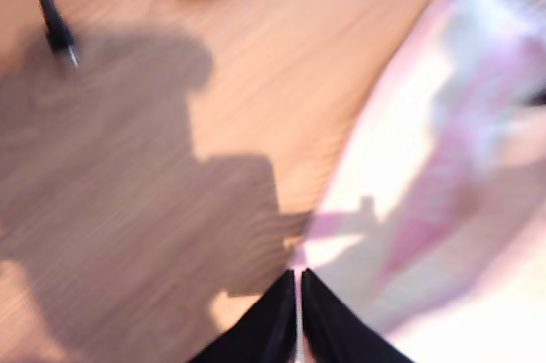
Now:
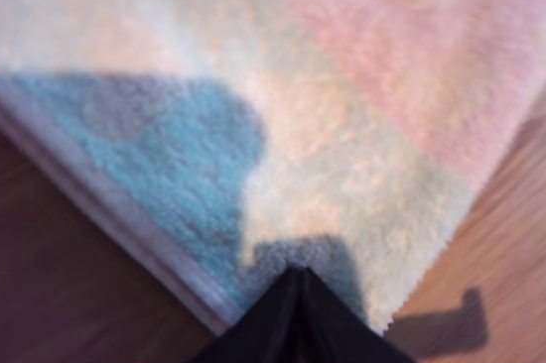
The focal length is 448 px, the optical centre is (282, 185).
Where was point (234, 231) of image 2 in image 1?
out of view
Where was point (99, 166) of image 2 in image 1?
out of view
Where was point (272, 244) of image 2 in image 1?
out of view
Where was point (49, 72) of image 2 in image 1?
out of view
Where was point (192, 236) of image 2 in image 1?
out of view
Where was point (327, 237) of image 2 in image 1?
out of view
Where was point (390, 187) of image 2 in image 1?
out of view
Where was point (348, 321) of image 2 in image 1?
on the gripper
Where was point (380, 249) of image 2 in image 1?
out of view
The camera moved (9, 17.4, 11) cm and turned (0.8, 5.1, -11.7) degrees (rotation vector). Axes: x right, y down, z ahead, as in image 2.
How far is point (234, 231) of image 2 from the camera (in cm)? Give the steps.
Same point in image 1: out of view, so can't triangulate
Depth by eye ~ 11.6 cm
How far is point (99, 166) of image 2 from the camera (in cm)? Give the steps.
Same point in image 1: out of view, so can't triangulate
Depth by eye ~ 11.1 cm
